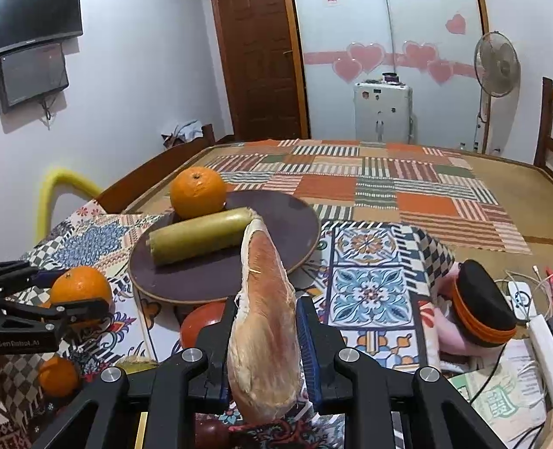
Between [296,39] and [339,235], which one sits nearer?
[339,235]

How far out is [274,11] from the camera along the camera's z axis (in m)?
2.003

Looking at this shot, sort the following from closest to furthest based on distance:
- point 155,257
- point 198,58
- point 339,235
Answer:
point 155,257
point 339,235
point 198,58

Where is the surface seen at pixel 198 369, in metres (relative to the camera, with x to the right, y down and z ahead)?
(-0.023, 0.043, 0.069)

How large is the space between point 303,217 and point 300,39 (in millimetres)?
1970

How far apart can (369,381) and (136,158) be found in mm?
1921

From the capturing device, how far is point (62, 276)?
18.1 cm

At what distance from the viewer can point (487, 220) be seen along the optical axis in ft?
1.871

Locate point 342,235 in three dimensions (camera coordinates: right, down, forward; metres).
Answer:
(0.069, 0.011, 0.275)

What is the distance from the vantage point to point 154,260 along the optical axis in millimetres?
233

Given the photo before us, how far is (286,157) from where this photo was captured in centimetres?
108.9

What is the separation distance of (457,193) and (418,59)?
1431 mm

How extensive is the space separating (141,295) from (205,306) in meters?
0.110

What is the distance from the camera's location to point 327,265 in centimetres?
23.8

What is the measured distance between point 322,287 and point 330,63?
79.11 inches

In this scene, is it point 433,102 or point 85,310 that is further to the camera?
point 433,102

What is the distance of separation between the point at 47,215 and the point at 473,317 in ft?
5.243

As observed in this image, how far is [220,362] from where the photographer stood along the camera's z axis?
2.95 inches

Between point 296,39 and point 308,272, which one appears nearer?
point 308,272

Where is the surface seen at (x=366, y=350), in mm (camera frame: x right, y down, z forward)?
(61, 84, 158)

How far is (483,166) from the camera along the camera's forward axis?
0.899 m

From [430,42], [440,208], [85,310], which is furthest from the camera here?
[430,42]

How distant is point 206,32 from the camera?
7.370 feet
